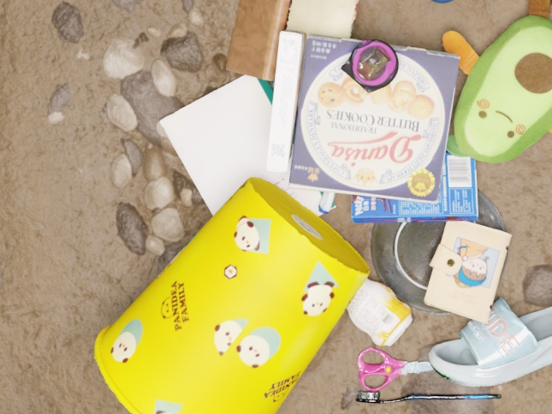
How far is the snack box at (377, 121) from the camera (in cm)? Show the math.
Edges: (378, 40), (358, 194)
Real size ≈ 18.4 cm
Apparent size = √((378 − 358)² + (194 − 40)²) = 155 px
Focal length ≈ 790 px
Depth = focal length × real size / apparent size = 790 × 18.4 / 155 = 93.8 cm
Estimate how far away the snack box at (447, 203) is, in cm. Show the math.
Edges: (352, 197), (477, 194)
Real size ≈ 15.7 cm
Apparent size = √((477 − 352)² + (197 − 194)²) = 125 px
Depth = focal length × real size / apparent size = 790 × 15.7 / 125 = 99.2 cm
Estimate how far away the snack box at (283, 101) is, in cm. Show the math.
Edges: (293, 31), (275, 173)
Real size ≈ 16.5 cm
Apparent size = √((293 − 275)² + (173 − 31)²) = 143 px
Depth = focal length × real size / apparent size = 790 × 16.5 / 143 = 91.2 cm
